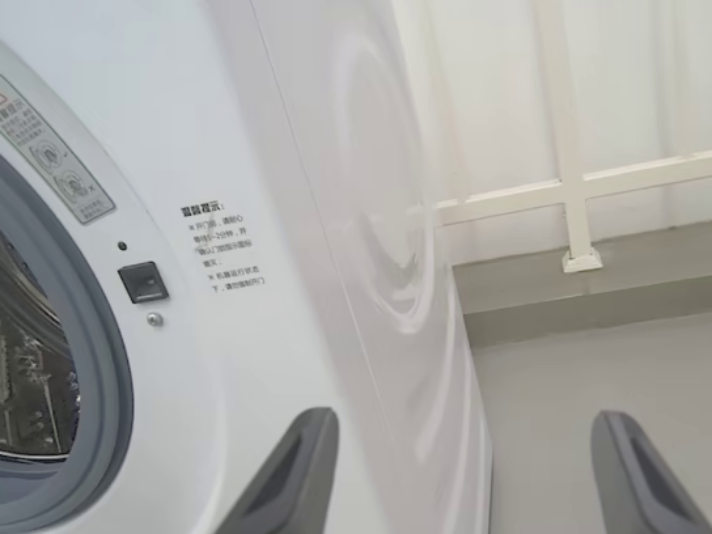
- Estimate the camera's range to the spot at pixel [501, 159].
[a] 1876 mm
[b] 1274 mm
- b
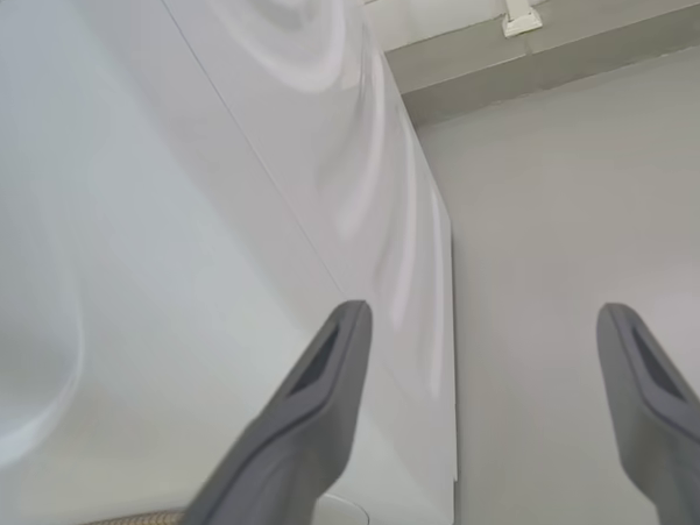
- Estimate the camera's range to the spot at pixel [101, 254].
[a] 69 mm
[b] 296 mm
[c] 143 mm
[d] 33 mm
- b
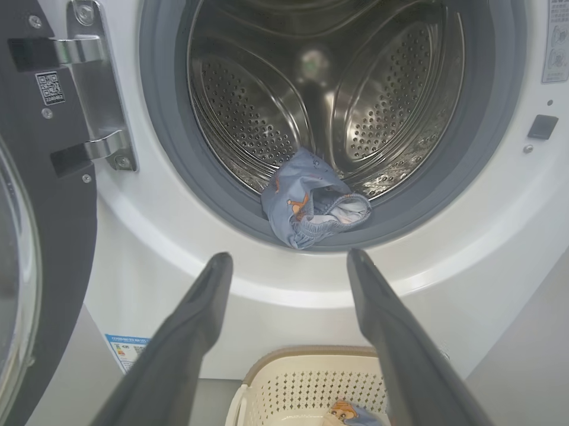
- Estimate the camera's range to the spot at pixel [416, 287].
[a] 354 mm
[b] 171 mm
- a
